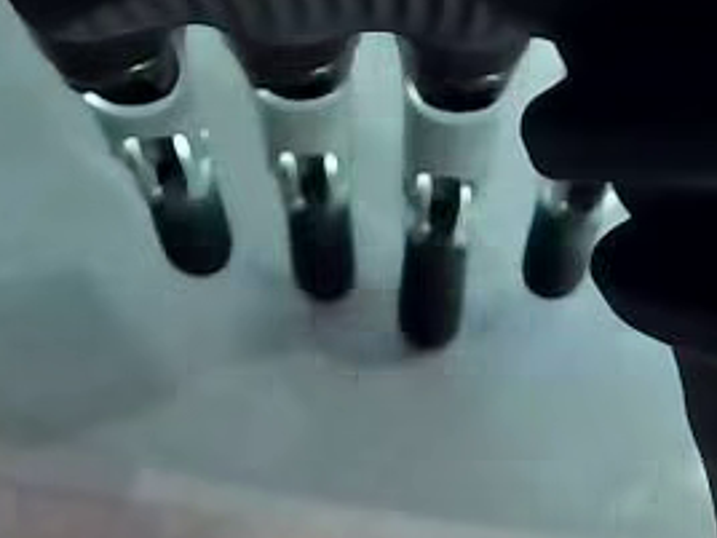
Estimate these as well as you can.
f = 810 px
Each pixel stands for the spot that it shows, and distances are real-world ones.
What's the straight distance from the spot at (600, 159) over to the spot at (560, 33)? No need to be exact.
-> 1 cm
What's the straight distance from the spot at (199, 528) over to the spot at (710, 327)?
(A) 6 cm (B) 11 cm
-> (B) 11 cm
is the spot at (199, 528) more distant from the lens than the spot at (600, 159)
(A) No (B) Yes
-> (B) Yes
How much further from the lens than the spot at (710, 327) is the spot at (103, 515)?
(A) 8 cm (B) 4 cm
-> (A) 8 cm
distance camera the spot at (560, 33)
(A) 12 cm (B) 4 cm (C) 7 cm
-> (C) 7 cm
